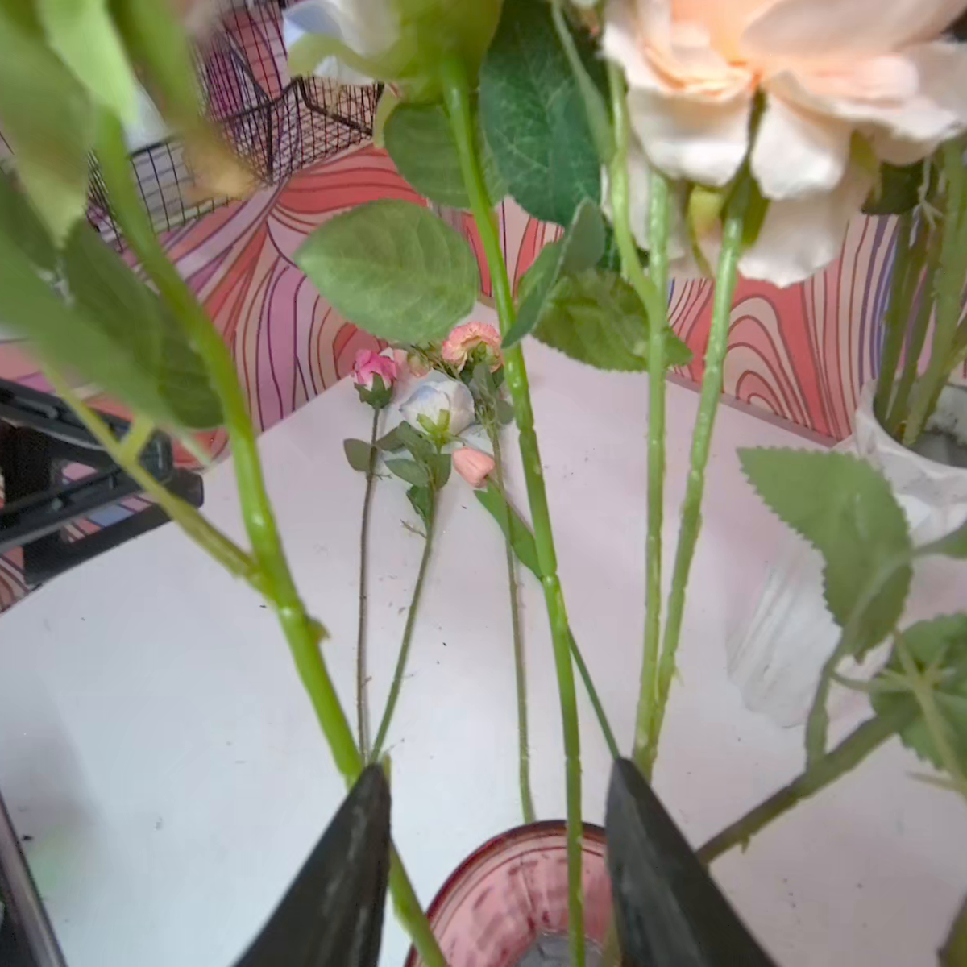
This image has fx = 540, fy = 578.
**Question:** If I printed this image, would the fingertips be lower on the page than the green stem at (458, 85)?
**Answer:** yes

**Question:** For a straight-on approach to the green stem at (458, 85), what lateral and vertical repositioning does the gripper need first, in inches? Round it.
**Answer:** left by 0, then up by 4

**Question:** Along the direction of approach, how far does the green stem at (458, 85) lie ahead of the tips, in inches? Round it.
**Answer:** 3

